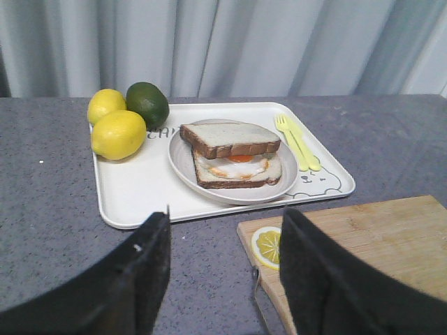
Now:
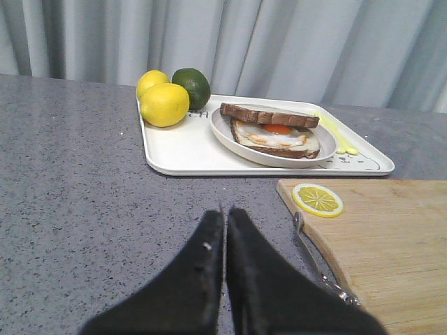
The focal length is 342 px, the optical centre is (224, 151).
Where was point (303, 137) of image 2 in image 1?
[265, 161]
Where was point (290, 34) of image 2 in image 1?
[254, 26]
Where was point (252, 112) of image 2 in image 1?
[210, 149]
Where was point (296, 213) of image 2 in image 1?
[254, 266]
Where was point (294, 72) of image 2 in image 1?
[260, 65]
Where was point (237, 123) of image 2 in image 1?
[197, 153]
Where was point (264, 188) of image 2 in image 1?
[224, 231]
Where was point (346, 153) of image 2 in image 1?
[308, 169]
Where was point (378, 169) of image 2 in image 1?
[340, 187]
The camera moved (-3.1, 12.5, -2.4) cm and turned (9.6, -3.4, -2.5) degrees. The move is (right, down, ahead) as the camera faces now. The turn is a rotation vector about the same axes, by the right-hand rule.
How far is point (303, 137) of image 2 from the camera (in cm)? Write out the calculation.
Match in image 1: (265, 161)
Lens distortion: small
Without the rotation = (265, 161) rotated by (-9.6, 3.4, 2.5) degrees = (285, 222)
Parallax in y = 222 - 137 = 85 px
Pixels from centre = 222 - 151 = 71 px
Depth = (focal length × move down - pixels from centre × move ahead) / parallax = (342 × 12.5 - 71 × (-2.4)) / 85 = (4275 - (-170.4)) / 85 = 4445.4 / 85 = 52.3 cm
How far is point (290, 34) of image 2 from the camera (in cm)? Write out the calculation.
Match in image 1: (254, 26)
Lens distortion: small
Without the rotation = (254, 26) rotated by (-9.6, 3.4, 2.5) degrees = (277, 89)
Parallax in y = 89 - 34 = 55 px
Pixels from centre = 89 - 151 = -62 px
Depth = (focal length × move down - pixels from centre × move ahead) / parallax = (342 × 12.5 - (-62) × (-2.4)) / 55 = (4275 - 148.8) / 55 = 4126.2 / 55 = 75.0 cm
